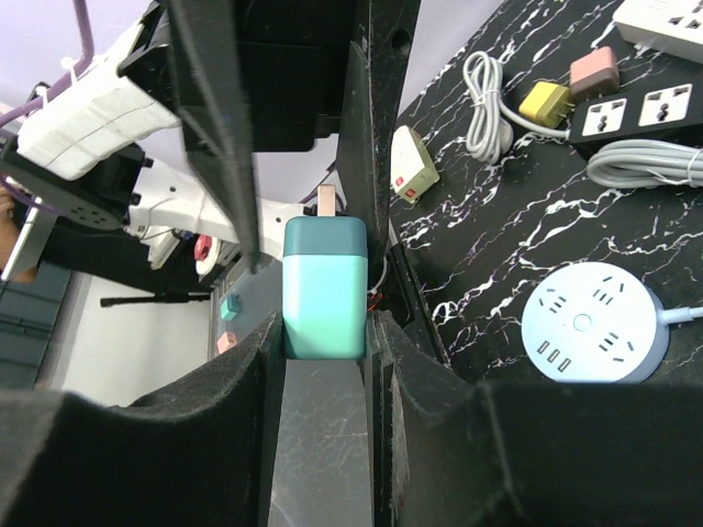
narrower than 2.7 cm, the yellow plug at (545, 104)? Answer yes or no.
no
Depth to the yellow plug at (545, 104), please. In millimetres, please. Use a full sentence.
In camera coordinates, the yellow plug at (545, 104) has a depth of 467 mm.
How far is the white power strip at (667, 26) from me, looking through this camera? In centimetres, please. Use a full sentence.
The white power strip at (667, 26) has a depth from the camera of 38.9 cm.
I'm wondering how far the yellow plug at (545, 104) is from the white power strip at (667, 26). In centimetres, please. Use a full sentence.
The vector from the white power strip at (667, 26) to the yellow plug at (545, 104) has a length of 11.6 cm.
